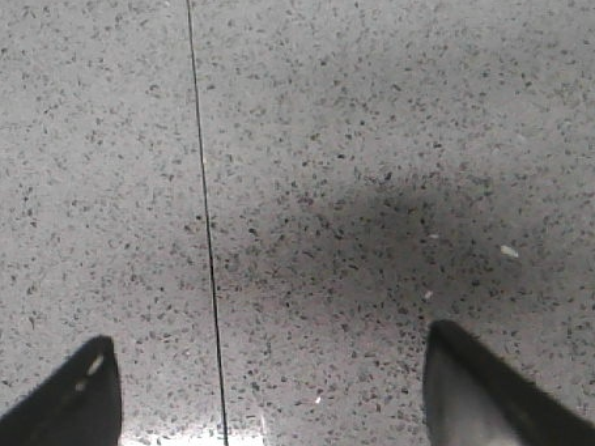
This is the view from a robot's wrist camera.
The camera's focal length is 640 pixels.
If I drew a straight line from the surface at (446, 445) to the surface at (593, 319), how long would it be in centimetres? Use a full sentence.
=> The surface at (593, 319) lies at a distance from the surface at (446, 445) of about 19.0 centimeters.
At what distance from the camera does the surface at (375, 331) appear in centimetres? Use a full sentence.
=> Measured from the camera, the surface at (375, 331) is 26.9 centimeters away.
Could you estimate how far the surface at (92, 345) is from the camera in centimetres? Use a full sentence.
=> The surface at (92, 345) sits 10.8 centimeters from the camera.
Find the distance between the surface at (272, 270) and the surface at (92, 345). Use centimetres. Use a full sentence.
=> The distance separating the surface at (272, 270) and the surface at (92, 345) is roughly 16.4 centimeters.
How far does the camera sit from the surface at (272, 270) in centimetres? Use a full sentence.
=> In camera coordinates, the surface at (272, 270) has a depth of 27.1 centimeters.
What is the range offset of the surface at (540, 315) behind the surface at (446, 445) in centimetres? Use a full sentence.
=> The additional distance from the camera to the surface at (540, 315), beyond the surface at (446, 445), is 16.4 centimeters.
If I'm looking through this camera, how far away is the surface at (395, 157) in centimetres? Use a full sentence.
=> From where the picture was taken, the surface at (395, 157) is about 27.8 centimeters away.
So how far away from us is the surface at (593, 319) in this picture in centimetres? Use a full sentence.
=> The camera sees the surface at (593, 319) at a depth of 27.1 centimeters.
